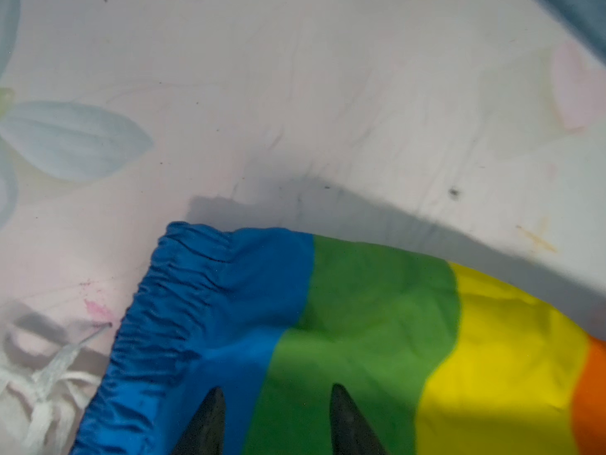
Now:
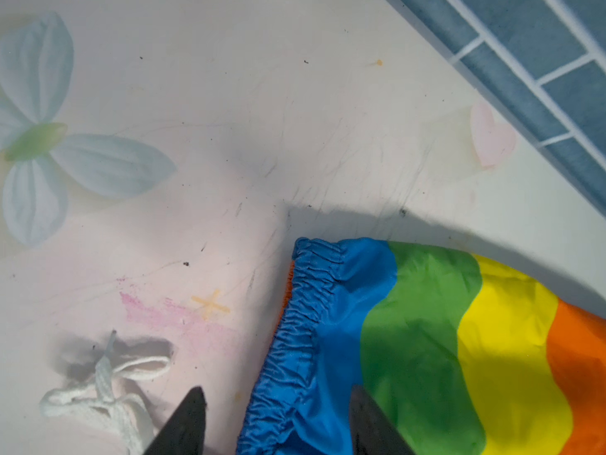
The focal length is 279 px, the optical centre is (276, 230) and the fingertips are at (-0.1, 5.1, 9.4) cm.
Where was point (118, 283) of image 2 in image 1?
[82, 289]
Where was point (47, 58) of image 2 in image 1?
out of view
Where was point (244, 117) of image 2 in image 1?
[239, 72]
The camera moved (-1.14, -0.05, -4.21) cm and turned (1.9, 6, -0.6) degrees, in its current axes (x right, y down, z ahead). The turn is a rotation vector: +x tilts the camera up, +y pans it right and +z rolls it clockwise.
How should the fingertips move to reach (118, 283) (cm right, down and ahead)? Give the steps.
In image 1: (82, 289)
Lens distortion: small
With the camera's turn undone = (82, 289) rotated by (-1.9, -6, 0.6) degrees = (32, 302)
Shift in x = 32 - 118 = -86 px
Pixels from centre = 32 - 276 = -244 px
Depth = (focal length · move right - pixels from centre · move ahead) / shift = (279 · (-1.14) - (-244) · (-4.21)) / (-86) = (-318.06 - 1027.24) / (-86) = -1345.3 / (-86) = 15.6 cm
Right of the camera ≈ -8.8 cm
Down from the camera ≈ 2.8 cm
Offset = (right, down, depth) - fingertips = (-8.8, 2.8, 15.6) - (-0.1, 5.1, 9.4) = (-8.7, -2.3, 6.2) cm
Would closing now pinch that exact spot? no
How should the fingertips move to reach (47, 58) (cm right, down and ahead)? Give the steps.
In image 1: out of view, so can't triangulate
Depth ≈ 15.4 cm
Right of the camera ≈ -12.6 cm
Down from the camera ≈ -8.9 cm
Offset = (right, down, depth) - fingertips = (-12.6, -8.9, 15.4) - (-0.1, 5.1, 9.4) = (-12.5, -14.0, 6.0) cm
Would closing now pinch that exact spot? no
